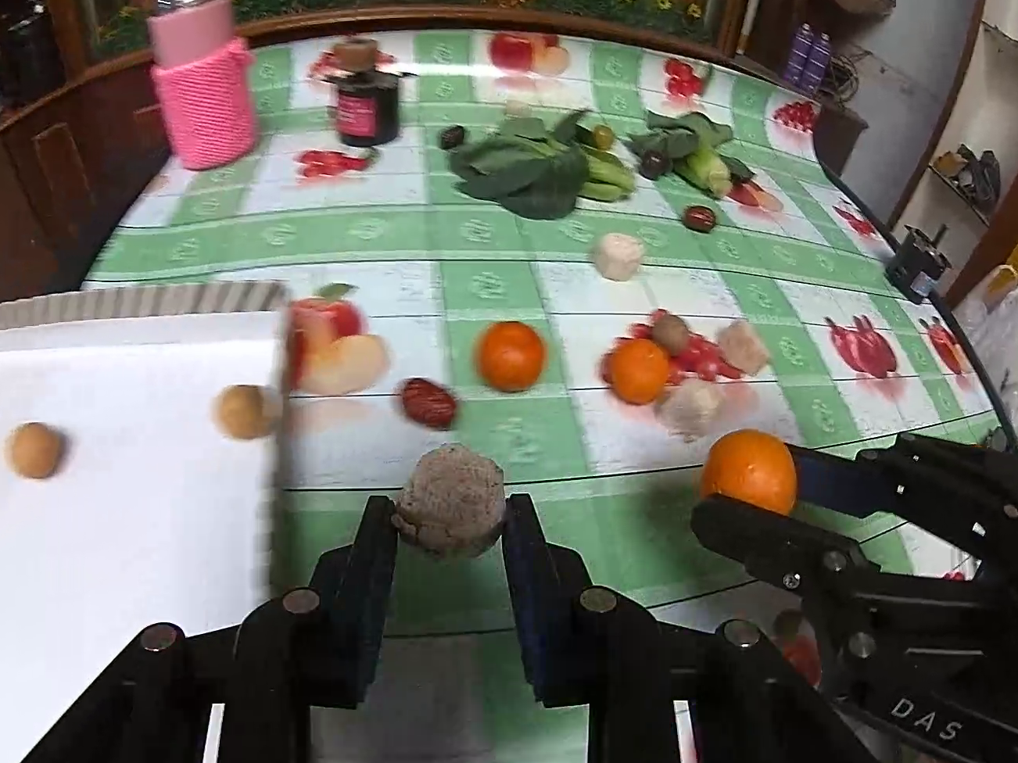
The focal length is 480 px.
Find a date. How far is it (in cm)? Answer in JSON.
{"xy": [424, 402], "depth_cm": 20.1}
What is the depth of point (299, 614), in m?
0.07
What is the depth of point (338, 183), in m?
0.33
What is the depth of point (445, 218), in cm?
30.2
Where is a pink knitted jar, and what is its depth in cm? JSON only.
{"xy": [203, 95], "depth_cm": 28.9}
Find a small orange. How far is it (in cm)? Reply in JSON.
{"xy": [750, 466], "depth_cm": 12.0}
